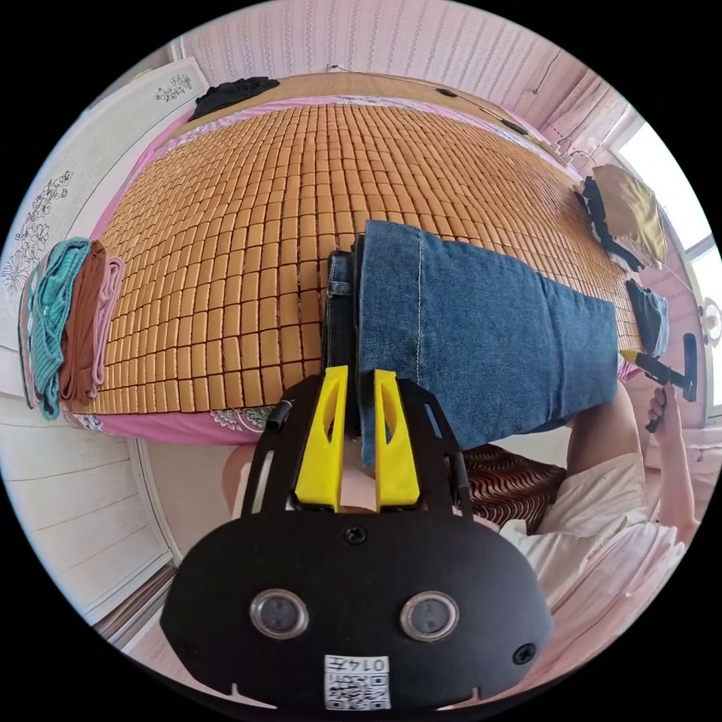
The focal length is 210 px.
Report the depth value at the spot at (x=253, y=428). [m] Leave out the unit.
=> 0.298
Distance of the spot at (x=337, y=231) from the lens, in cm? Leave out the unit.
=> 32.1
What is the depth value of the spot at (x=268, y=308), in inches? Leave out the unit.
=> 11.7
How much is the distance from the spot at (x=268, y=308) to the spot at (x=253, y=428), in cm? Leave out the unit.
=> 18.7
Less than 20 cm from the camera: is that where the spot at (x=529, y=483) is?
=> no
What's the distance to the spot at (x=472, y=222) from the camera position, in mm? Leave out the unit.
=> 363
